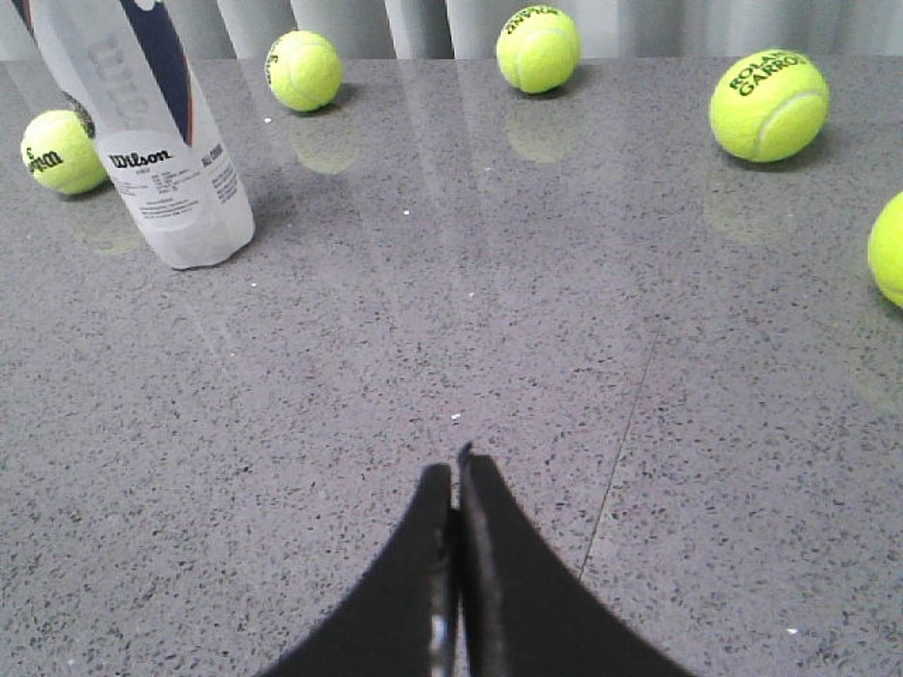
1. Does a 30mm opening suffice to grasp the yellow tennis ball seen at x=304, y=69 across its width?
Nope.
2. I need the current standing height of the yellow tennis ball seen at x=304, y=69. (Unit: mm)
63mm.
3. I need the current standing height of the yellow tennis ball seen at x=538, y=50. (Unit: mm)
62mm.
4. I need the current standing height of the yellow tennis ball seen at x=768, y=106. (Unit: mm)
62mm.
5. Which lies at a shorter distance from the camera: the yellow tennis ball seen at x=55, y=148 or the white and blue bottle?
The white and blue bottle.
